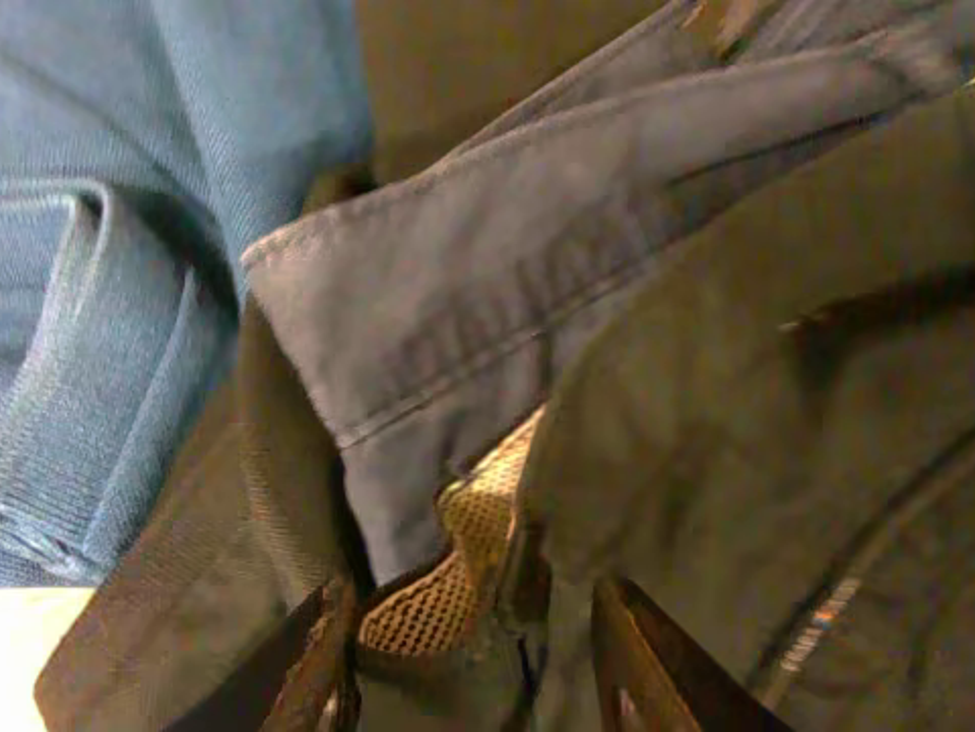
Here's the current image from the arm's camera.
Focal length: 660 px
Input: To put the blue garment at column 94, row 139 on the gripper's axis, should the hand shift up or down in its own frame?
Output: up
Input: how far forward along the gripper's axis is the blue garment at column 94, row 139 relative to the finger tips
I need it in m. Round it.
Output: 0.08 m
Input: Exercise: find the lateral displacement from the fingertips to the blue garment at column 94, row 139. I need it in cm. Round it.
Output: 9 cm left
